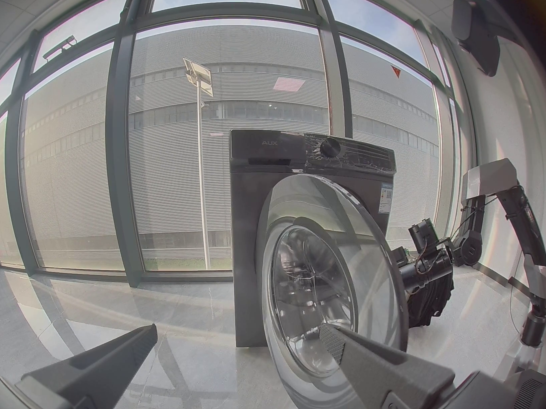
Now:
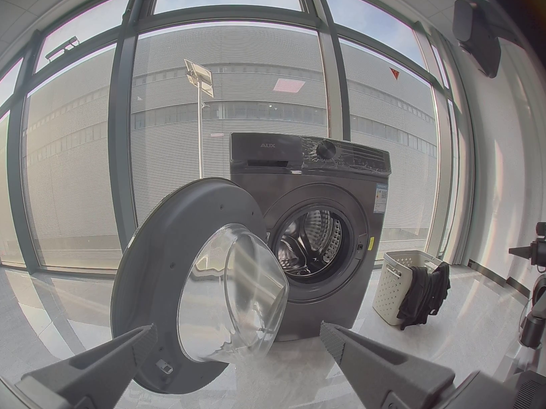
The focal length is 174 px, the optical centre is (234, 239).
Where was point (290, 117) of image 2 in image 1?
[291, 116]
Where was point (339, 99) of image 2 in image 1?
[340, 98]
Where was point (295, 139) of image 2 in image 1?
[297, 136]
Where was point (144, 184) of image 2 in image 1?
[143, 184]
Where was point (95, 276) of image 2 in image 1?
[94, 278]
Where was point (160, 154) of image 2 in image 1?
[159, 154]
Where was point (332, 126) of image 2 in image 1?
[334, 125]
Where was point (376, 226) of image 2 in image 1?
[381, 226]
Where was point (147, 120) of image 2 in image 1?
[146, 120]
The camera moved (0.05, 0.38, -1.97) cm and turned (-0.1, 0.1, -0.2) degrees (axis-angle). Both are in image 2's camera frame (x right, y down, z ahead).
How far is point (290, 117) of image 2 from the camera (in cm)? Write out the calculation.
Same point in image 1: (291, 116)
Lens distortion: too large to triangulate
Estimated depth ≈ 98.8 cm
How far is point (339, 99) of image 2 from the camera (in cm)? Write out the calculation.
Same point in image 1: (340, 98)
Lens distortion: too large to triangulate
Estimated depth ≈ 82.1 cm
